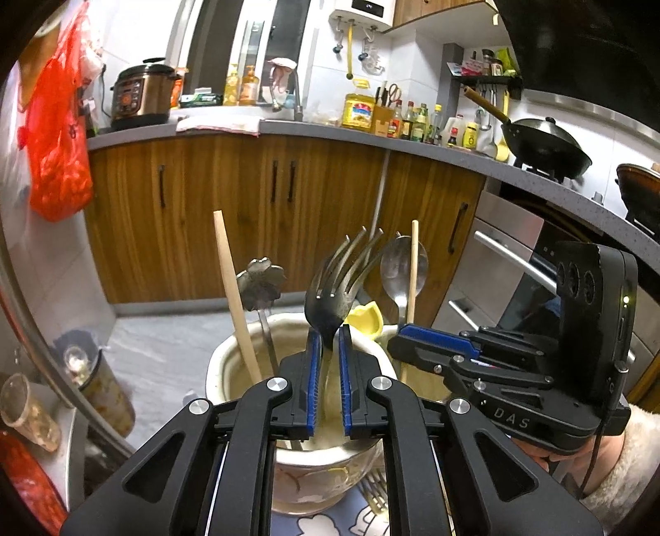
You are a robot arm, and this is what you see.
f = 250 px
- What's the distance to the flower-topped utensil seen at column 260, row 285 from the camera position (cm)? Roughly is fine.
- Roughly 11 cm from the viewpoint.
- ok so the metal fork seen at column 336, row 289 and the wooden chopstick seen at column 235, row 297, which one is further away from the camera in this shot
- The more distant is the metal fork.
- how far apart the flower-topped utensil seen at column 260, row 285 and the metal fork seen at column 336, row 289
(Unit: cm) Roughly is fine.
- My estimate is 4 cm.
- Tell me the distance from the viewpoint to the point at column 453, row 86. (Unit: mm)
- Estimated at 1015 mm.
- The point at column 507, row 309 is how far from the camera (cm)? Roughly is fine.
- Depth: 51 cm.
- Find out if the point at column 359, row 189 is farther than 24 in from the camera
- Yes
